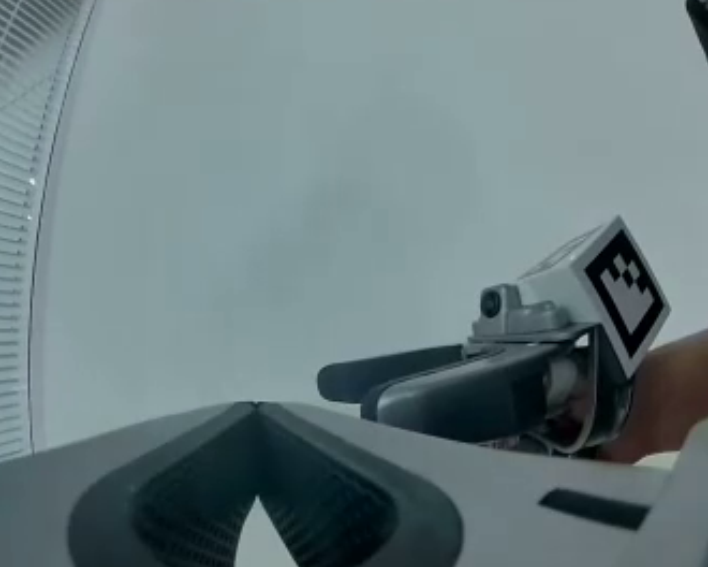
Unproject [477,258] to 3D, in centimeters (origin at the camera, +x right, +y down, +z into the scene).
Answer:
(20.4, -3.8, 54.3)

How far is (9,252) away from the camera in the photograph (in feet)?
1.22

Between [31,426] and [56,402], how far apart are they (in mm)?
71

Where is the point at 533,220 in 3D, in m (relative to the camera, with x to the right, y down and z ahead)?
(0.310, -0.100, 0.543)

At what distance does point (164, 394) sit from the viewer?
547 mm

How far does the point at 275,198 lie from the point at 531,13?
688 millimetres

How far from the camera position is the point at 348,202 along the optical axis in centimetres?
55.0

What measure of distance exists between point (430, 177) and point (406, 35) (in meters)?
0.31

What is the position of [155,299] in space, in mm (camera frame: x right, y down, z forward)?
(-381, 40, 551)

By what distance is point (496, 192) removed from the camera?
1.783ft

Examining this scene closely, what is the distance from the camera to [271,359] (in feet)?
1.79

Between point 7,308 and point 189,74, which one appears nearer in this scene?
point 7,308

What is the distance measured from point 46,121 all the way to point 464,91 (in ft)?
2.76

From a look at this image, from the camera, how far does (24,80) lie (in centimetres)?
33.8

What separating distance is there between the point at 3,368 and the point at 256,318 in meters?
0.48

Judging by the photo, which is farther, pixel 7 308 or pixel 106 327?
pixel 106 327

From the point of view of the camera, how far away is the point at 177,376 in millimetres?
548

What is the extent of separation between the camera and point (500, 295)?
8.65 inches

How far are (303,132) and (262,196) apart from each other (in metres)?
0.15

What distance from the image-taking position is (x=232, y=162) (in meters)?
0.56
